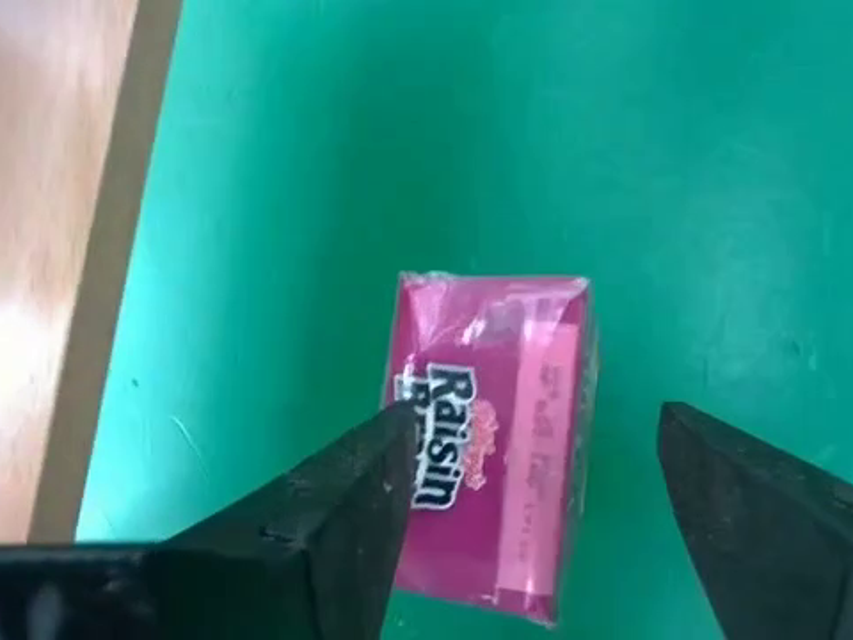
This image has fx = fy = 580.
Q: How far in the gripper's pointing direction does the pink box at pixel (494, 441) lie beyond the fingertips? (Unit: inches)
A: 0.3 inches
